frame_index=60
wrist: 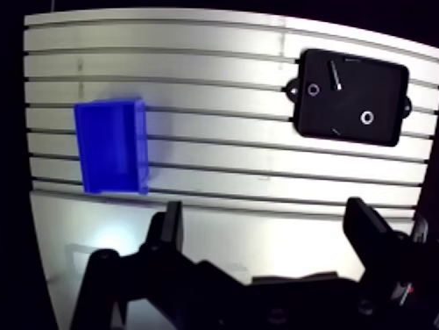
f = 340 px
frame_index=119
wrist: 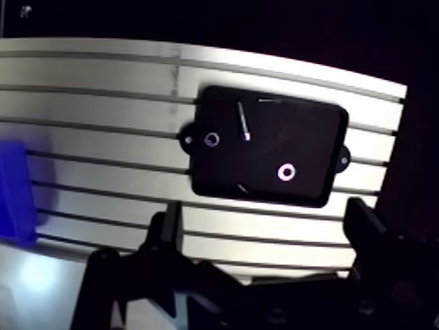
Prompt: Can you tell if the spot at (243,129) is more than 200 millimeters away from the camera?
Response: yes

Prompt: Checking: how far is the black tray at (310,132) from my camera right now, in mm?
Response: ~449 millimeters

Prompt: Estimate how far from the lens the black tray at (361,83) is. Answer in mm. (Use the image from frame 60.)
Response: ~535 millimeters

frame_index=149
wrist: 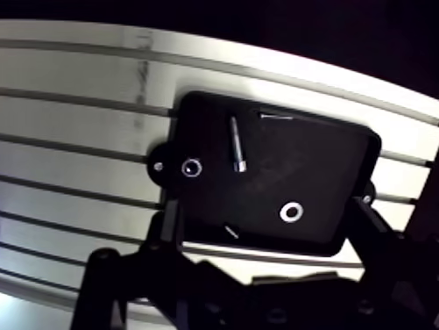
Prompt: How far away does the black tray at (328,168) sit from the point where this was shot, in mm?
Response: ~329 millimeters

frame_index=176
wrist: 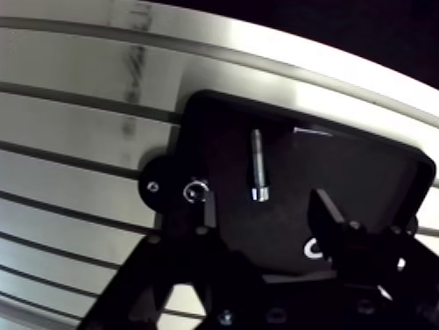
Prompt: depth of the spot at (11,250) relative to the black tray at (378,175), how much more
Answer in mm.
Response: ~38 millimeters

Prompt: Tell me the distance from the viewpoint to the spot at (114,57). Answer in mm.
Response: ~206 millimeters

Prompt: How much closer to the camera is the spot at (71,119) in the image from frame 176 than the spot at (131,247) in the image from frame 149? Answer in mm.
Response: 139 millimeters

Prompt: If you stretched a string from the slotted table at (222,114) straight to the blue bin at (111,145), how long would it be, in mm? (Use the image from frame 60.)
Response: ~203 millimeters

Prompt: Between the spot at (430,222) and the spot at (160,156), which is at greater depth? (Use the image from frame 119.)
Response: the spot at (430,222)

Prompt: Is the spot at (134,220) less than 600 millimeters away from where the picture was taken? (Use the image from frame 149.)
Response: yes

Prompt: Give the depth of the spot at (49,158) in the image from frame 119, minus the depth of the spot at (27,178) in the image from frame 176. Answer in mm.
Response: 212 millimeters

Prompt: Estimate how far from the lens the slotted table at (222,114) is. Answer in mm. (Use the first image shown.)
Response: ~566 millimeters

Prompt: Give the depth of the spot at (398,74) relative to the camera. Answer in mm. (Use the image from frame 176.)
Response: ~213 millimeters

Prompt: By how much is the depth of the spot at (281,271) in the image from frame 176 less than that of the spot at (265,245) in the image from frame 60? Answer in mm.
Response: 350 millimeters

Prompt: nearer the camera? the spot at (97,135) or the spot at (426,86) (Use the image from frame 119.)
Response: the spot at (97,135)

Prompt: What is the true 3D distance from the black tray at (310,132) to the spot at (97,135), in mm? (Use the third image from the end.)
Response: ~295 millimeters

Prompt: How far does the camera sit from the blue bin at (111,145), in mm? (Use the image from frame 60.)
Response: ~579 millimeters

